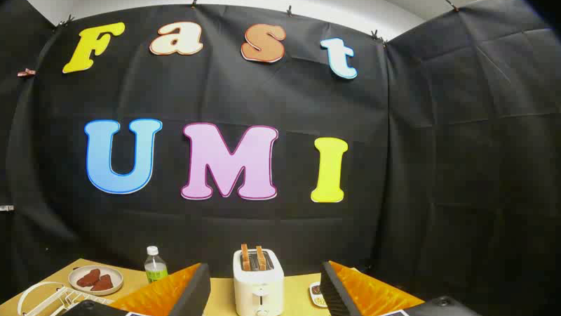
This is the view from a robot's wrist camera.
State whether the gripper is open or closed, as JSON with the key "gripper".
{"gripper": "open"}
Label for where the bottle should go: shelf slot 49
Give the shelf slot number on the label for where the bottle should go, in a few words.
Shelf slot 49
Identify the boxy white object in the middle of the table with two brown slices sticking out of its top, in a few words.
A toaster
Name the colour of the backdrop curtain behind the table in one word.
Black
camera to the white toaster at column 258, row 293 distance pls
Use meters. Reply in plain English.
The camera's distance to the white toaster at column 258, row 293 comes out to 0.43 m.
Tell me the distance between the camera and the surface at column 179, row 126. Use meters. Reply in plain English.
The z-distance from the camera to the surface at column 179, row 126 is 0.74 m.
